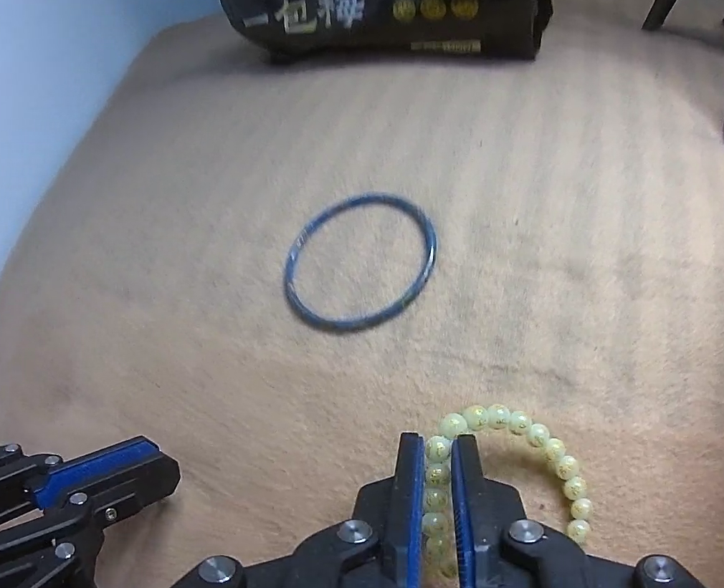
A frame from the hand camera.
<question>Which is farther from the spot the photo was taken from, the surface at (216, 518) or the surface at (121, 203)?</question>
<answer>The surface at (121, 203).</answer>
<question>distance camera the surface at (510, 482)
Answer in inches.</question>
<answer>5.1 inches.</answer>
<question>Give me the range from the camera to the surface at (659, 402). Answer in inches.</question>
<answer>4.9 inches.</answer>
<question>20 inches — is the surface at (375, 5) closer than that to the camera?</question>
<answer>Yep.</answer>
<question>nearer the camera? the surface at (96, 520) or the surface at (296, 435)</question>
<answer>The surface at (96, 520).</answer>
